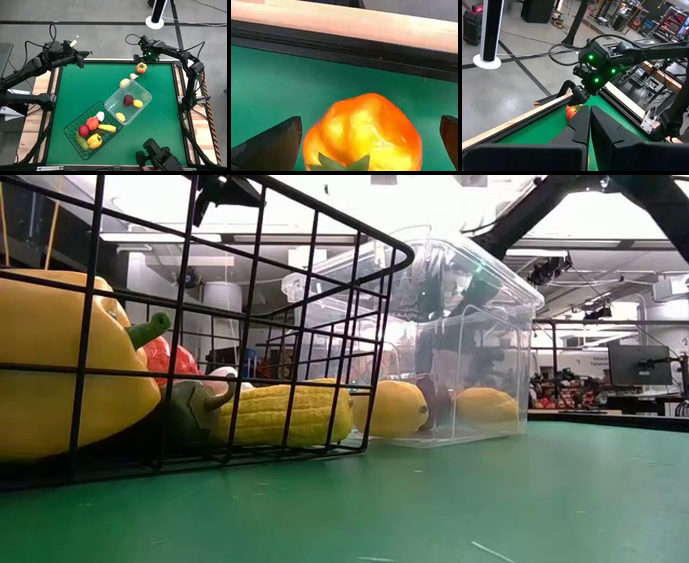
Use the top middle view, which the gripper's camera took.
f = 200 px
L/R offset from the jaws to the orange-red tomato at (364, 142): 0.5 cm to the left
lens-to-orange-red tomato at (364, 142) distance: 11.4 cm
